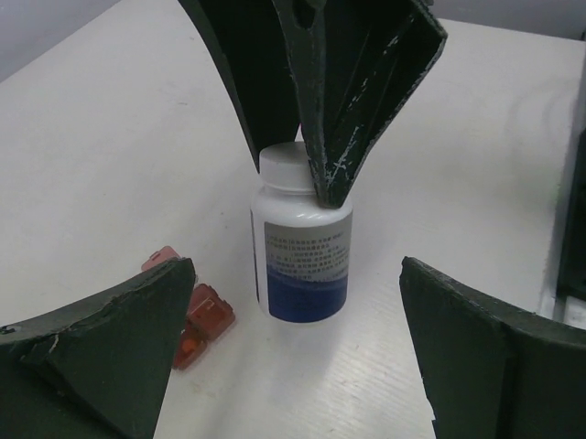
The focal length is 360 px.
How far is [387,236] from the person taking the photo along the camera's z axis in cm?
31.4

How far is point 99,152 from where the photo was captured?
0.41m

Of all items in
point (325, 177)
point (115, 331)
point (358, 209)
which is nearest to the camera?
point (115, 331)

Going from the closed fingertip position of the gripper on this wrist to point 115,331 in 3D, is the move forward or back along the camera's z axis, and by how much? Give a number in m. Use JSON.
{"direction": "back", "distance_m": 0.059}

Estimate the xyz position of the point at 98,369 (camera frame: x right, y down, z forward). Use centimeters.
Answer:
(-4.6, 3.4, 8.3)

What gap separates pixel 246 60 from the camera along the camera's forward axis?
0.511ft

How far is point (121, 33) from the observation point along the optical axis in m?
0.56

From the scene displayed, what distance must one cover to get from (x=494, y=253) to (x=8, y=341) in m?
0.32

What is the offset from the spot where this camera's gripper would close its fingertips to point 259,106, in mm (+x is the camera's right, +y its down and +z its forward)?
(-16, -73, 19)

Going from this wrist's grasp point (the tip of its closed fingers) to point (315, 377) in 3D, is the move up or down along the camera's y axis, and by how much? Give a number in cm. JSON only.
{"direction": "down", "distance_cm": 9.2}

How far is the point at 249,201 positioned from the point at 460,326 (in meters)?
0.28

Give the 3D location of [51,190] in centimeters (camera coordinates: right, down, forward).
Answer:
(-26.0, -3.5, 38.2)

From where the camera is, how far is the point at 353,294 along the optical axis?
0.946 feet

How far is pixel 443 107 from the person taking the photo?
39.9cm

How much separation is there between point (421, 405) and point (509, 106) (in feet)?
1.08

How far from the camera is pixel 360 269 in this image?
0.982 feet

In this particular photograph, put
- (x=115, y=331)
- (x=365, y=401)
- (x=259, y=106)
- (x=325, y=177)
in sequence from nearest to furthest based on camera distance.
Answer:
(x=115, y=331), (x=325, y=177), (x=259, y=106), (x=365, y=401)

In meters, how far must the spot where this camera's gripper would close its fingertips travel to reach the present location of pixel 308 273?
0.02

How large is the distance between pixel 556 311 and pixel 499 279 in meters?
0.04

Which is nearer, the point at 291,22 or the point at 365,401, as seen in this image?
the point at 291,22

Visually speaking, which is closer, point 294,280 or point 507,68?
point 294,280

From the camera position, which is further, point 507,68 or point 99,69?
point 99,69

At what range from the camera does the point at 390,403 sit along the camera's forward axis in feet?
0.79

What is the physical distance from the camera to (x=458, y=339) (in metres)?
0.10

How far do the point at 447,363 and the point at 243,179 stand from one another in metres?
0.29

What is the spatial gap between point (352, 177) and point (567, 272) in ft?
0.77

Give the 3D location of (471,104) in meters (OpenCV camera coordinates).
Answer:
(0.198, -0.132, 0.397)
